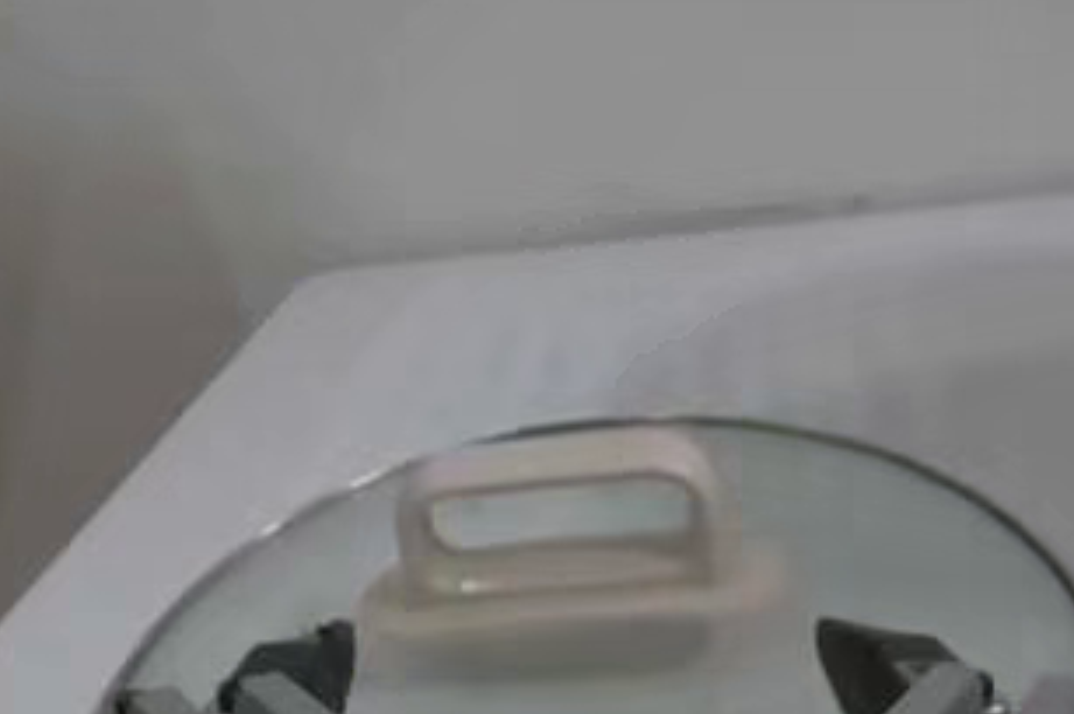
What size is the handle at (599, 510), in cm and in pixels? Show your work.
Real span: about 8.9 cm
Edges: (396, 528), (727, 500)
Span in the image = sqrt((727 - 396)^2 + (528 - 500)^2) = 332 px
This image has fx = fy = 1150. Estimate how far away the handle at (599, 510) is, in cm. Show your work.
Depth = focal length * real span / span in the image = 1150 * 8.9 / 332 = 30.8 cm
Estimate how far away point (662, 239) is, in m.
0.666
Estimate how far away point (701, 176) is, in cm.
66.9
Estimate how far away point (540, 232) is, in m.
0.696
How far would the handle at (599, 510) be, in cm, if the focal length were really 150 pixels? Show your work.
Depth = focal length * real span / span in the image = 150 * 8.9 / 332 = 4.0 cm
